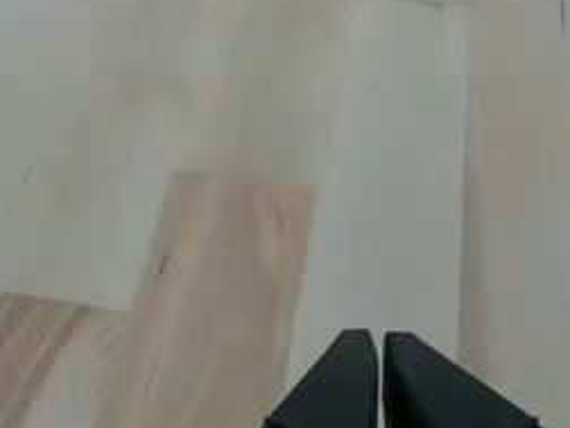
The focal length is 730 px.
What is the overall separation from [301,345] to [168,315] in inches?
1.42

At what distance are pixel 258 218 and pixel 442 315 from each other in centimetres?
5.9

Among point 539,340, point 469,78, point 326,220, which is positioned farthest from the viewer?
point 469,78

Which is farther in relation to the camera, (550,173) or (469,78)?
(469,78)

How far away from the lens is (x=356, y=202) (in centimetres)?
21.6

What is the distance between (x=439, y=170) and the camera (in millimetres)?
224

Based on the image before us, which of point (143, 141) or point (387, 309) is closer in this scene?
point (387, 309)

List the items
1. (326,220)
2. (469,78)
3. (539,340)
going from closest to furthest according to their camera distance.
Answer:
(539,340) → (326,220) → (469,78)

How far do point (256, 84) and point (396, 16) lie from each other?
0.200 ft

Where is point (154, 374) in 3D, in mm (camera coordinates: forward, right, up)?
(185, -33, -41)

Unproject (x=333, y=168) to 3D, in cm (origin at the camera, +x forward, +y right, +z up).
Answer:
(22.3, 1.5, 1.4)

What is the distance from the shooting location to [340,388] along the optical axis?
8.4 centimetres

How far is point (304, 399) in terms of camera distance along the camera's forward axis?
0.080 meters

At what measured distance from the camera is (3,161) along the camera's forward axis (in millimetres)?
222

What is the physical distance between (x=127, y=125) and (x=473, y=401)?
0.173 metres

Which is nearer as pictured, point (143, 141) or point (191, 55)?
point (143, 141)

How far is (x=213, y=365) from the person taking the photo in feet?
0.611

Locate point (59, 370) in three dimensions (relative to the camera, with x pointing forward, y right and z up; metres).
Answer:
(0.185, -0.056, -0.039)

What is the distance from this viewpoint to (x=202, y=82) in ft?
0.795

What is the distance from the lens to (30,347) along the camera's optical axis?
0.617 ft

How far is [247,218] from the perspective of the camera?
21.2 centimetres

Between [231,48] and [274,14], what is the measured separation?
2.3 centimetres
